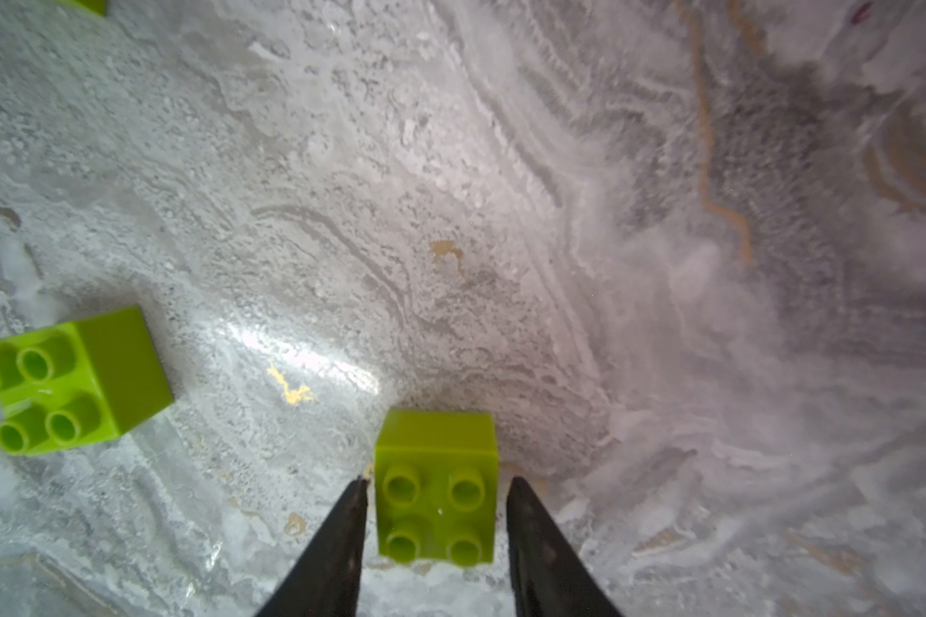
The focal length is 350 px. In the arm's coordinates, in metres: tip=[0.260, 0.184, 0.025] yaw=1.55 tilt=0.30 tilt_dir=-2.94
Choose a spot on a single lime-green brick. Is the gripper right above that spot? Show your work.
Single lime-green brick: at (436, 486)
Going straight down, the gripper lands at: (434, 499)
Offset right in the picture: about 0.001 m
Offset up in the picture: about 0.009 m
Picture right, in the arm's axes = (cos(yaw), sin(yaw)) = (cos(1.55), sin(1.55)) = (0.021, 1.000)
Picture up, in the arm's axes = (-sin(yaw), cos(yaw)) = (-1.000, 0.021)
Move = offset right * picture right + offset up * picture up = 0.001 * (0.021, 1.000) + 0.009 * (-1.000, 0.021) = (-0.009, 0.001) m
New position = tip + move = (0.260, 0.184) + (-0.009, 0.001) = (0.251, 0.185) m
Length of the move = sqrt((-0.009)^2 + 0.001^2) = 0.009 m
Lined up (within 0.02 m)? 0.009 < 0.02, so yes
